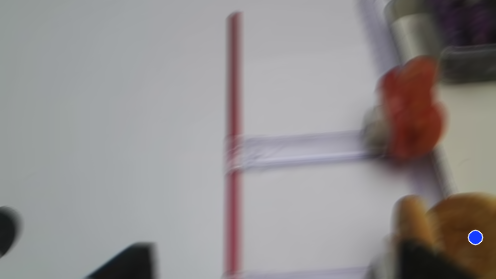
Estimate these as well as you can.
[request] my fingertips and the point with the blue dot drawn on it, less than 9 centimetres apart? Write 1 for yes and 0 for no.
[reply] 0
